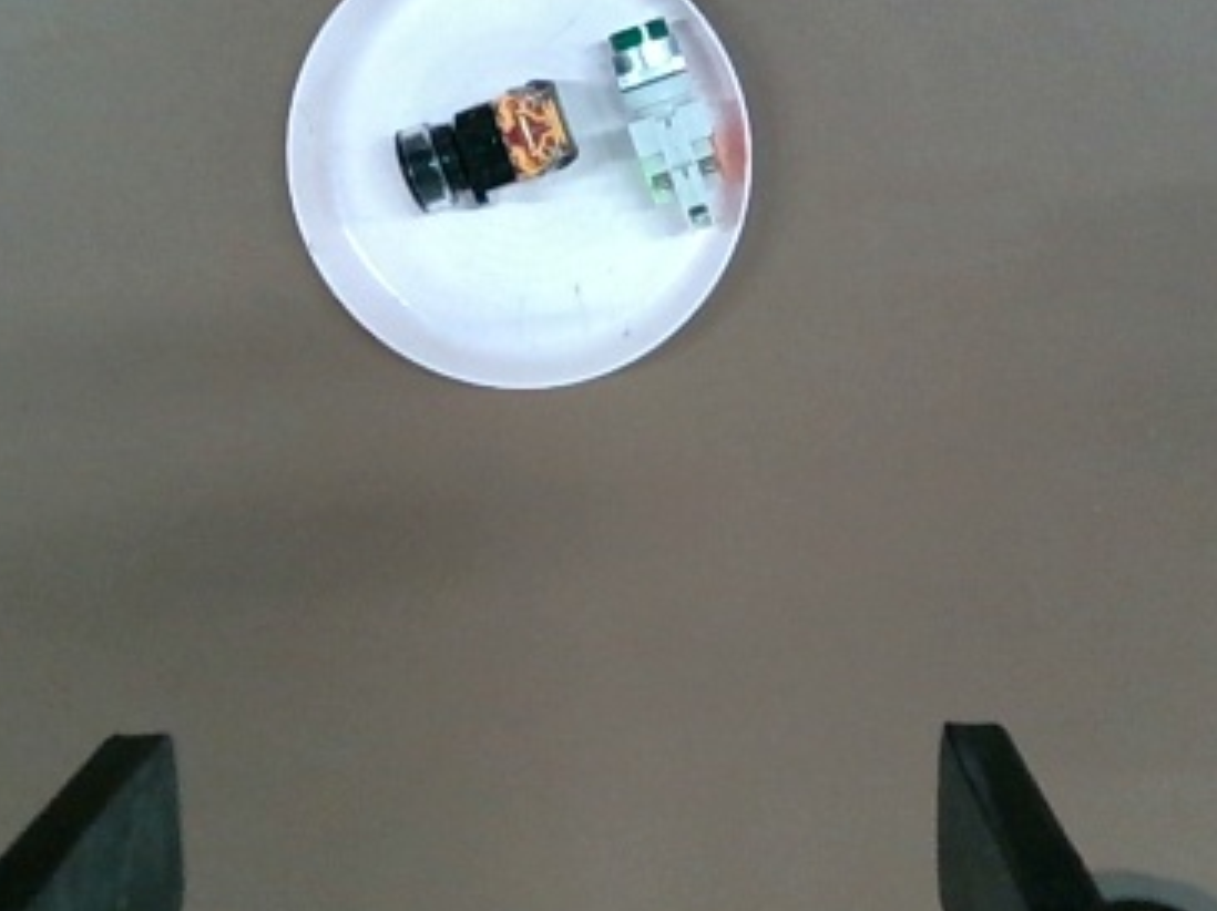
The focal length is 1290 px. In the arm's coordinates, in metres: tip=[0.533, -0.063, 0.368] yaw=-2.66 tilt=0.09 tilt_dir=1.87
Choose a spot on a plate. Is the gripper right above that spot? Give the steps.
Plate: pixel (523, 290)
Where the gripper would land: (638, 262)
Error right in the image ~ -0.048 m
Error up in the image ~ -0.011 m
Image right, in the arm's axes = (cos(yaw), sin(yaw)) = (cos(-2.66), sin(-2.66)) = (-0.886, -0.463)
Image up, in the arm's axes = (-sin(yaw), cos(yaw)) = (0.463, -0.886)
Move = error right * image right + error up * image up = -0.048 * (-0.886, -0.463) + (-0.011) * (0.463, -0.886) = (0.037, 0.032) m
Target = tip + move = (0.533, -0.063) + (0.037, 0.032) = (0.570, -0.031) m
Distance to move = sqrt(0.037**2 + 0.032**2) = 0.049 m
Lined up (within 0.02 m)? 0.049 >= 0.02, so no
